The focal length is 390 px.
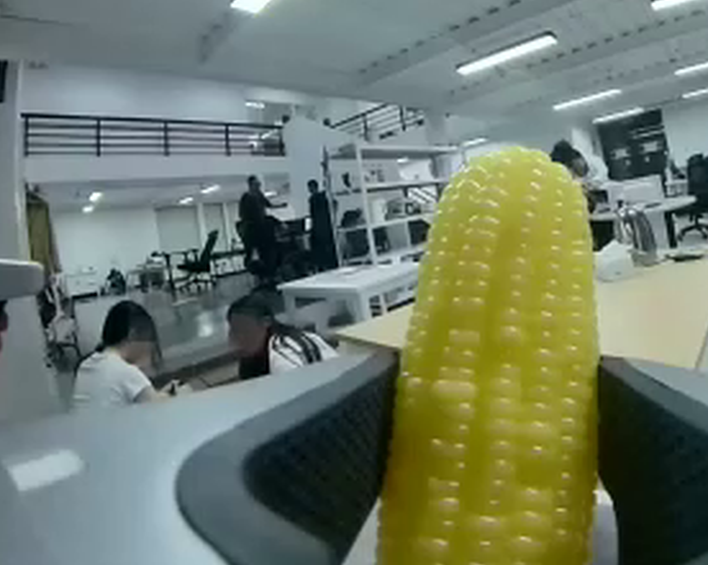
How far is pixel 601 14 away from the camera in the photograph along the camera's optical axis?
108.73 inches

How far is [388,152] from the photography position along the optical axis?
4.38 metres

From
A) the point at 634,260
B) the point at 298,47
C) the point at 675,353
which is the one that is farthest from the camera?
the point at 298,47

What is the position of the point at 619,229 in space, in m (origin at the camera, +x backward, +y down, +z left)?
(-1.092, -0.138, -0.878)

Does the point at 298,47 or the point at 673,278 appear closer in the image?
the point at 673,278

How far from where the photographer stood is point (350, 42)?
349.9cm

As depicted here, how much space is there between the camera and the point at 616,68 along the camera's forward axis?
3759 mm

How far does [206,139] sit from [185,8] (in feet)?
16.68

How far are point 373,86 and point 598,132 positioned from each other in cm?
352.4

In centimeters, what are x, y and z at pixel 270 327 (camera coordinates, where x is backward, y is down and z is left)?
(-182.0, 19.7, 36.2)

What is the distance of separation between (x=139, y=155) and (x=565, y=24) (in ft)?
25.64

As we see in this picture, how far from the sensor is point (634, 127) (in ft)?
14.14

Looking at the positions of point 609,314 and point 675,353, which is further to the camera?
point 609,314

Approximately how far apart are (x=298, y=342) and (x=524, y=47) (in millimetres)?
3240

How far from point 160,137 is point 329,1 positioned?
19.615ft

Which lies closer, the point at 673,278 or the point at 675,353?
the point at 675,353

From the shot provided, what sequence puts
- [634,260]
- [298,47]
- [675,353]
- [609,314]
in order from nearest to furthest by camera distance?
[675,353]
[609,314]
[634,260]
[298,47]

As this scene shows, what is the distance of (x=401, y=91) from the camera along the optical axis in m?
4.74

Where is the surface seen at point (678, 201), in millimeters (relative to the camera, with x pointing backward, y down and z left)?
(-2434, -541, -2673)

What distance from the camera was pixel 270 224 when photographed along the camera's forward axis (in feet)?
17.29

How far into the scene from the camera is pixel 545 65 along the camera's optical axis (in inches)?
155.96

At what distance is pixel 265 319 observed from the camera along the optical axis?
182.1cm

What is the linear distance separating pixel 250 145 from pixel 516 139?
4954 millimetres
